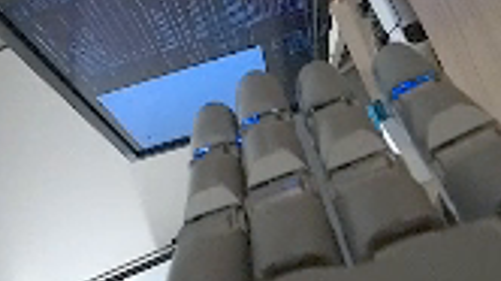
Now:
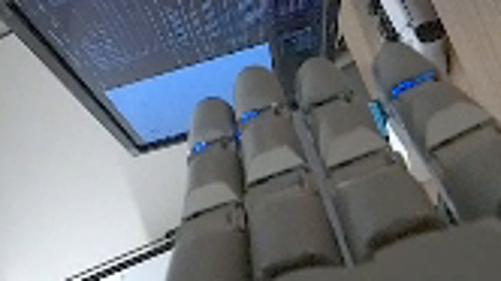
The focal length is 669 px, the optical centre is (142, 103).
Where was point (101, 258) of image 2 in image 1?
[108, 265]
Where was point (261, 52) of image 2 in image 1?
[253, 56]
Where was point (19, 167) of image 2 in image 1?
[27, 175]
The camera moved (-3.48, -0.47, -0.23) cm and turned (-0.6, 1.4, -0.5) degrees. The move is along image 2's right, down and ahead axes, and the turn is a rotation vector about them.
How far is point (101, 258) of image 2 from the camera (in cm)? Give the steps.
Same point in image 1: (108, 265)
Lens distortion: small, but non-square pixels can throw off triangulation
Estimated depth: about 230.9 cm
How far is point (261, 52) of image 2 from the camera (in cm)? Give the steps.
Same point in image 1: (253, 56)
Lens distortion: small
Without the rotation = (253, 56) rotated by (0.6, -1.4, 0.5) degrees = (237, 50)
Shift in x = 237 - 261 = -24 px
Pixels from centre = 237 - 142 = 95 px
Depth = (focal length * move right - pixels from centre * move ahead) / shift = (669 * (-3.48) - 95 * (-0.23)) / (-24) = (-2328.12 - (-21.85)) / (-24) = -2306.27 / (-24) = 96.1 cm
